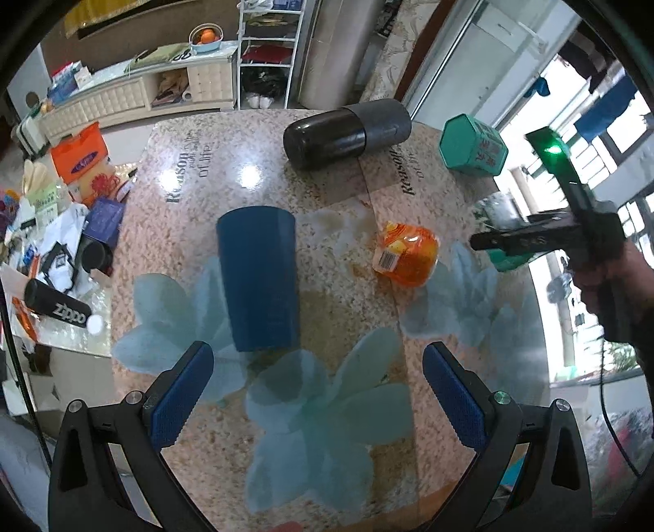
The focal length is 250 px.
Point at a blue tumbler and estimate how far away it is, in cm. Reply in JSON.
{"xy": [255, 237], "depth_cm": 19.4}
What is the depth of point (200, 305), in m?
0.233
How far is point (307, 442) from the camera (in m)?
0.209
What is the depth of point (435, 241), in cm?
23.6
